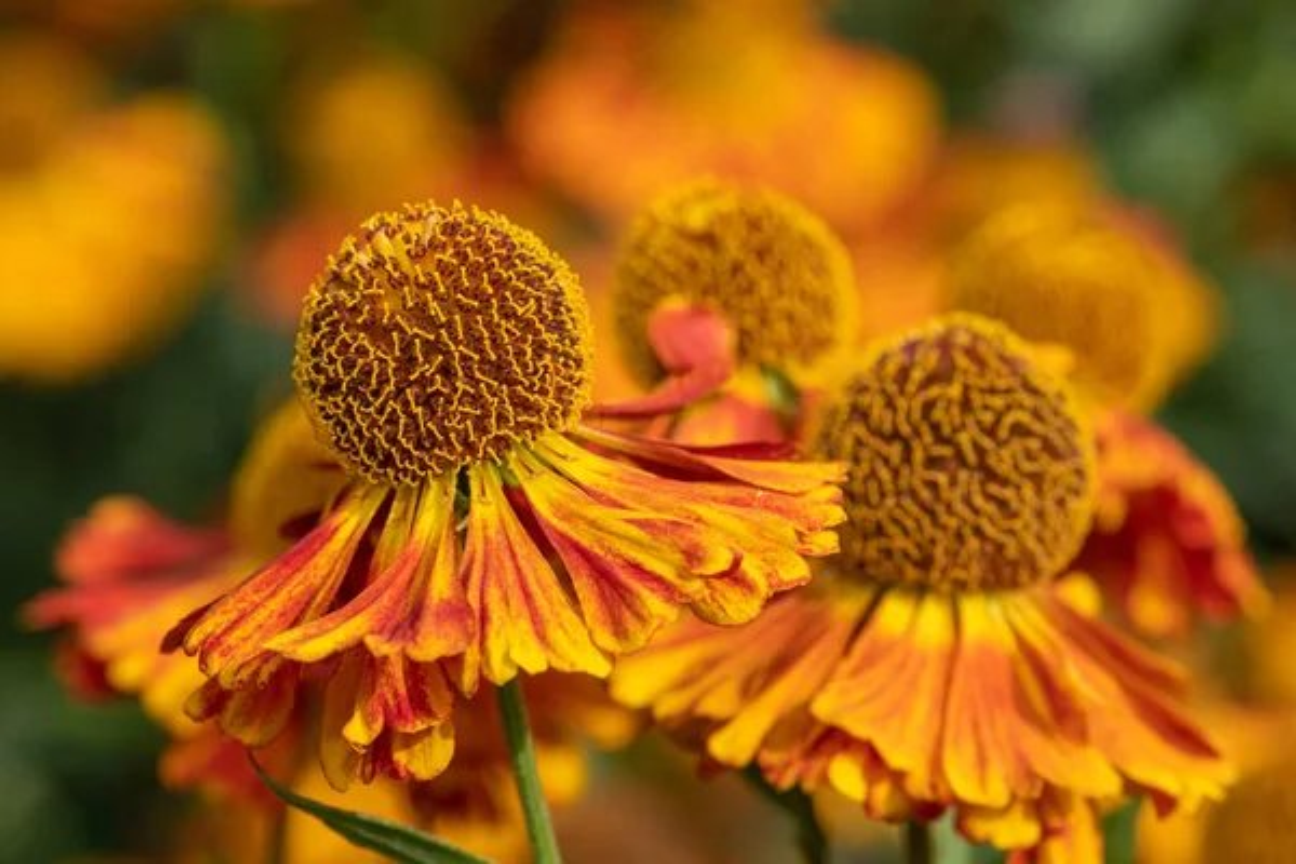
the drooping petal located at x=1167, y=534 z distance from camera: 9.0 inches
the flower head located at x=480, y=504 camera depth: 7.4 inches
the red-tinged petal located at x=718, y=463 depth from viewpoint: 7.6 inches
the textured flower disc located at x=441, y=344 distance from viewpoint: 7.5 inches
the petal located at x=517, y=599 distance from lens: 7.0 inches
range to point x=752, y=696: 7.8 inches
depth of point x=906, y=398: 8.1 inches
